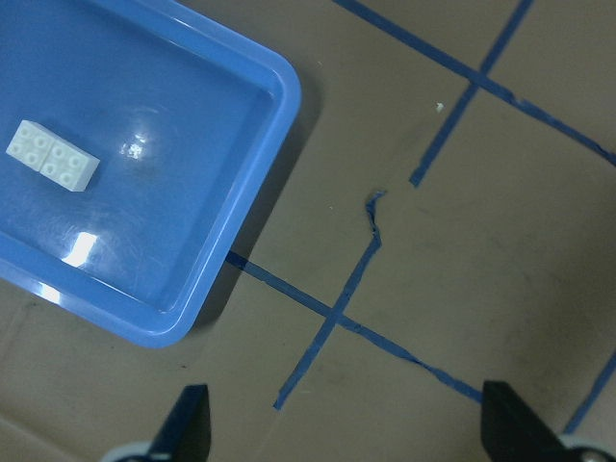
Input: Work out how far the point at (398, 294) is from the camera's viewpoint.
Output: approximately 15.4 inches
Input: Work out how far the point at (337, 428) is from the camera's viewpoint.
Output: approximately 15.9 inches
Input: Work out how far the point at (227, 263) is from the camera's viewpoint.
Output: approximately 15.5 inches
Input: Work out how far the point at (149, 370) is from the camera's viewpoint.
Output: approximately 16.0 inches
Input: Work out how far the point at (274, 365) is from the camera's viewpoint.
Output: approximately 15.8 inches
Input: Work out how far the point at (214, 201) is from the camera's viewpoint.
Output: approximately 15.3 inches
